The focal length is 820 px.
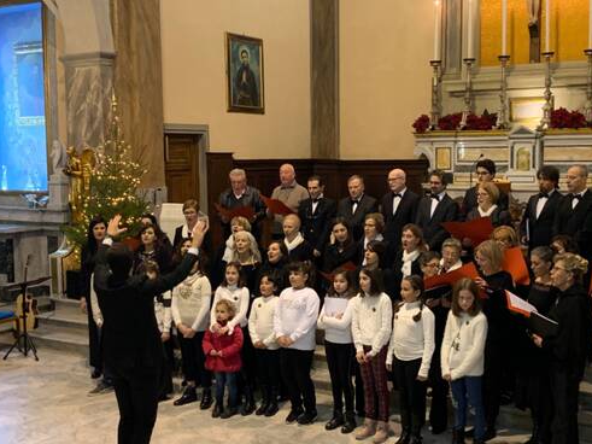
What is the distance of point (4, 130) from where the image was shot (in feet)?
38.4

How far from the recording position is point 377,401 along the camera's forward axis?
6.16m

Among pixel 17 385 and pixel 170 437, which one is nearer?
pixel 170 437

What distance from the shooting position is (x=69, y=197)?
1037 centimetres

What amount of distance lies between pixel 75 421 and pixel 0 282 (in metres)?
4.72

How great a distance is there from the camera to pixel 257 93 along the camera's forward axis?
12111 mm

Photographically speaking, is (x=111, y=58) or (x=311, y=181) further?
(x=111, y=58)

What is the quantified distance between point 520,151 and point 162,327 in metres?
5.89

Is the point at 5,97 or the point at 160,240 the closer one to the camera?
the point at 160,240

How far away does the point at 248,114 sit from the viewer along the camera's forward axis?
39.4 ft

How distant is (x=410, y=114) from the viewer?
42.2 feet

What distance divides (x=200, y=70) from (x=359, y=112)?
10.5 ft

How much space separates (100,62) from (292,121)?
3708 mm

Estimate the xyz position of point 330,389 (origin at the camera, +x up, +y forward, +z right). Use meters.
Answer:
(-1.44, 7.02, 0.30)

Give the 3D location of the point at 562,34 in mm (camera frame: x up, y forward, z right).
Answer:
(2719, 11704, 3863)

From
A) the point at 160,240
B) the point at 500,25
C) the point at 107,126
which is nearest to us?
the point at 160,240

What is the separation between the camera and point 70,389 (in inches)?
296

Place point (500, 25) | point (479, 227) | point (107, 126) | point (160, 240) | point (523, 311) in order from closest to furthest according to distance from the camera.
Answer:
point (523, 311), point (479, 227), point (160, 240), point (107, 126), point (500, 25)

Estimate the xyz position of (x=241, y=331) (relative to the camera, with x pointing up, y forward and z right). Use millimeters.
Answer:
(-874, 6566, -433)

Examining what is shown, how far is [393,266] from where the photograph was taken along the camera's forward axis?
6.59 meters

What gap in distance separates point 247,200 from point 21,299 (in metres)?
2.69

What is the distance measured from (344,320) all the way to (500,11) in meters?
7.64

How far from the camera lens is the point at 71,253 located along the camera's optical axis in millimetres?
9843
